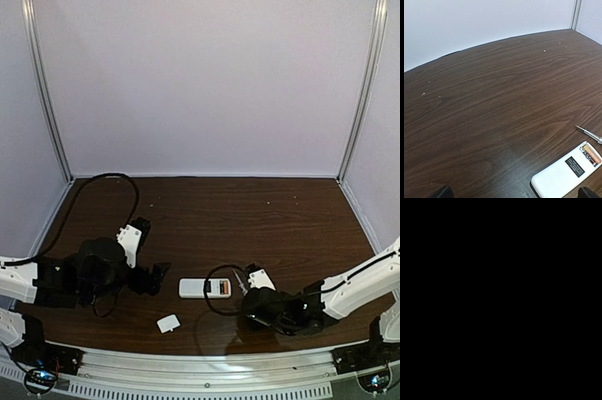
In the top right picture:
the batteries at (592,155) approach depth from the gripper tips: 14 cm.
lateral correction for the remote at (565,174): Right 8 cm.
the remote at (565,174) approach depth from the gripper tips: 11 cm.
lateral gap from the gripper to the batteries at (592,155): Right 14 cm.
